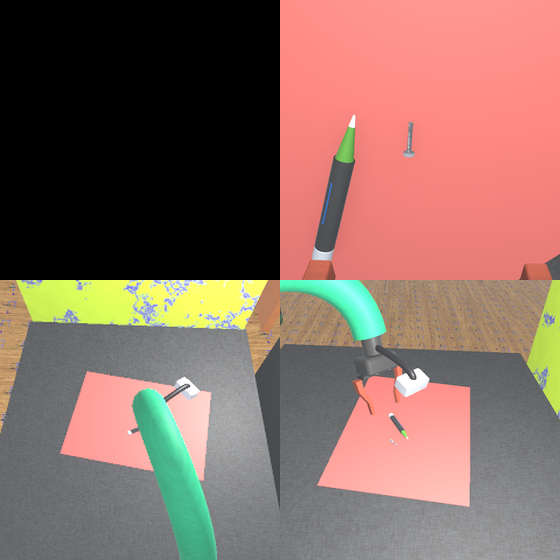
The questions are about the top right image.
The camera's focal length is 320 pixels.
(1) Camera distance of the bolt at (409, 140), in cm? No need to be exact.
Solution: ~20 cm
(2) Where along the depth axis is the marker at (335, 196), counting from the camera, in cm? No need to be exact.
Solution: ~20 cm
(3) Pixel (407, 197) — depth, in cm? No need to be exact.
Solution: ~22 cm
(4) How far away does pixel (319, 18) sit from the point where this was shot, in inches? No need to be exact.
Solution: ~7 in
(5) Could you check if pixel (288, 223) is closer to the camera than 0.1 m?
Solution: no
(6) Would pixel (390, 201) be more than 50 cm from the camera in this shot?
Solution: no
